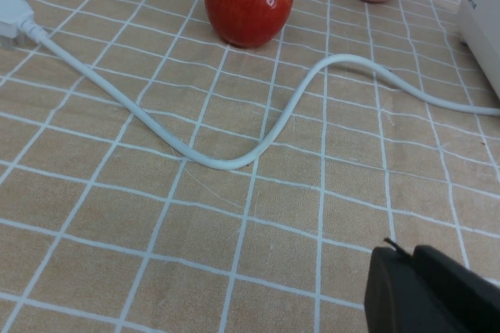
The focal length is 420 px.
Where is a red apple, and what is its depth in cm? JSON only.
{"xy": [247, 17], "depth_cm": 35.5}
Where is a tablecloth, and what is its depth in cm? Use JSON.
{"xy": [125, 220], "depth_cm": 22.7}
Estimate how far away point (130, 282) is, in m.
0.204
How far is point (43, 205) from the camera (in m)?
0.223
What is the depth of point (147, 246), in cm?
21.9
